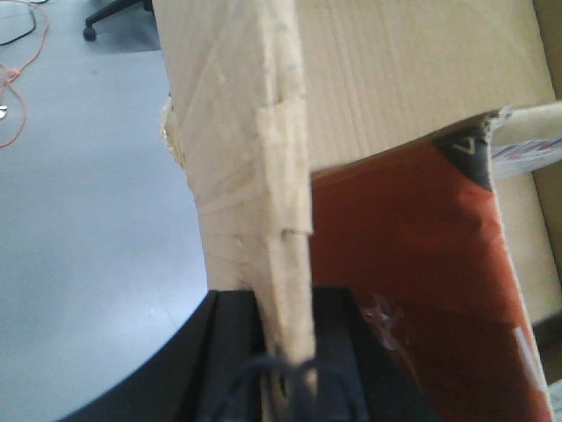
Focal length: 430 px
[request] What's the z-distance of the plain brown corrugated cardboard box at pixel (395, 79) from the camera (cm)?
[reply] 31.0 cm or so.
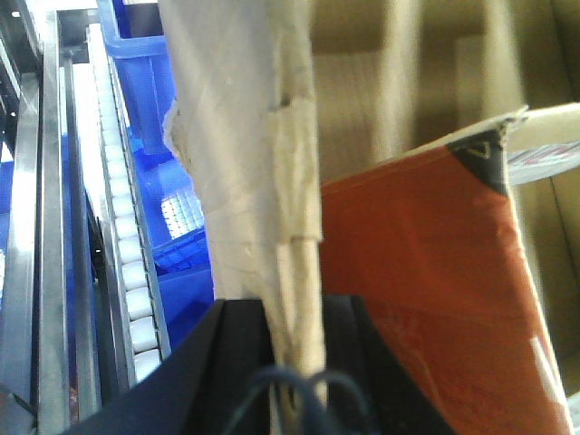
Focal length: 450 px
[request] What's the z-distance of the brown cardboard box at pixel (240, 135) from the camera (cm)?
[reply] 11.7 cm or so.
